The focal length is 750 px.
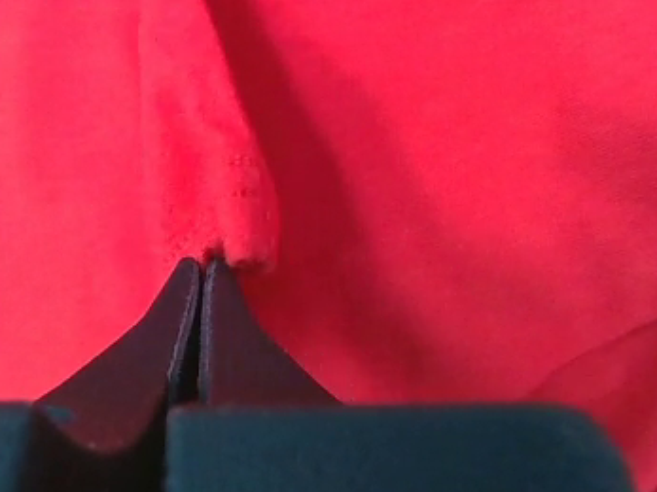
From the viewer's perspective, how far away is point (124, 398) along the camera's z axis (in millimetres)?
81

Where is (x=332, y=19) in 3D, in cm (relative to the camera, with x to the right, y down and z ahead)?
(0.1, -4.9, 15.8)

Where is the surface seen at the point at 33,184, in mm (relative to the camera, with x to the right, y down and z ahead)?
(-80, -16, 193)

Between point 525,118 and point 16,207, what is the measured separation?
5.26 inches

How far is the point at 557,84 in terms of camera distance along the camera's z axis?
14.9 cm

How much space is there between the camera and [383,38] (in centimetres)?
15.6

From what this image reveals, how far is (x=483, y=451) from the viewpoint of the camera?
0.113 feet

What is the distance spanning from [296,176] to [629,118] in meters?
0.068

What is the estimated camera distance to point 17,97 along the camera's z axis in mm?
190

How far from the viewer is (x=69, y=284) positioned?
0.637 ft

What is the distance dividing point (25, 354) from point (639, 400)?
153 mm

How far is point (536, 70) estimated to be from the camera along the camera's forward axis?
0.149m

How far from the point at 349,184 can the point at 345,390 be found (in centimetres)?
4.8

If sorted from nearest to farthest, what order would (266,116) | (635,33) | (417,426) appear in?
(417,426) → (635,33) → (266,116)

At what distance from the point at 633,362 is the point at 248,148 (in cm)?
8.9

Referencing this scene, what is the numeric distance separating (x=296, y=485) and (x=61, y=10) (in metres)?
0.177

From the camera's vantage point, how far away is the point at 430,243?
0.163 metres

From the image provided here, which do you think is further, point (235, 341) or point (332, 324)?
point (332, 324)

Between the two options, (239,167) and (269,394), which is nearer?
(269,394)

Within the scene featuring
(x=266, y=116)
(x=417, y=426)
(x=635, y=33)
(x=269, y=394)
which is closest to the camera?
(x=417, y=426)

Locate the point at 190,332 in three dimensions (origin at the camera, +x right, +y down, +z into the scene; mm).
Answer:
(-20, 12, 106)

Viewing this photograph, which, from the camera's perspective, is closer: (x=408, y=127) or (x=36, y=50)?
(x=408, y=127)

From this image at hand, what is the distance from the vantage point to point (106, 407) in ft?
0.254
